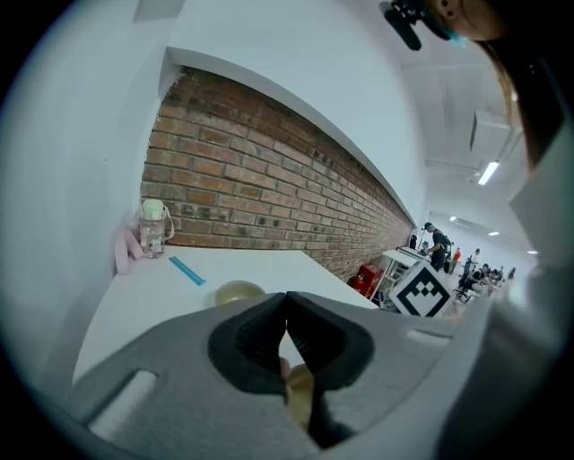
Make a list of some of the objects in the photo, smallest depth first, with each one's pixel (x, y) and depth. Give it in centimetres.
beige bowl: [231, 291]; 30.8 cm
blue strip: [199, 281]; 33.4 cm
red box: [372, 274]; 140.0 cm

